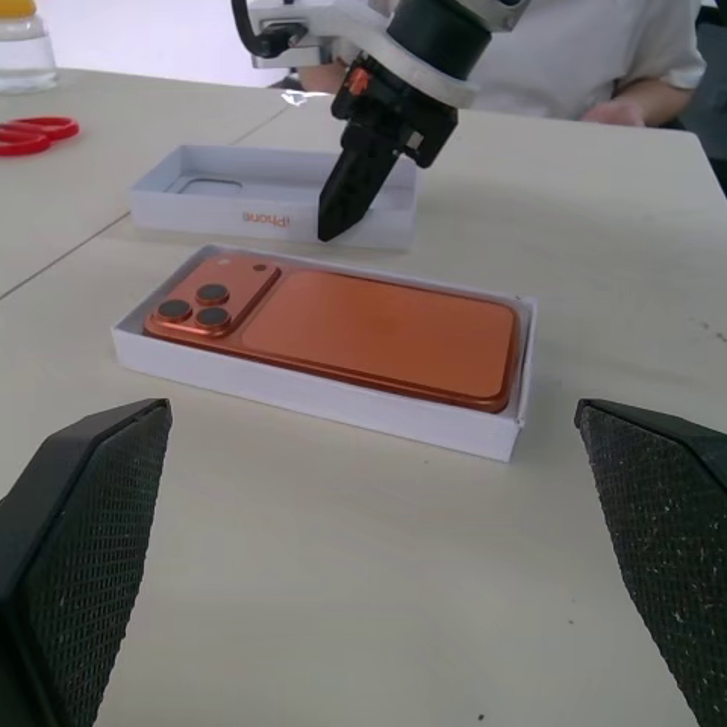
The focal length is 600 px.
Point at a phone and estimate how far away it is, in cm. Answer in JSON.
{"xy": [402, 340], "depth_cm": 25.2}
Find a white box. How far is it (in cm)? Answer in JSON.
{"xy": [452, 427], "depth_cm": 22.4}
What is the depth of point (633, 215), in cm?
41.5
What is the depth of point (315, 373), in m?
0.239
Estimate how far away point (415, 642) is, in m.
0.167
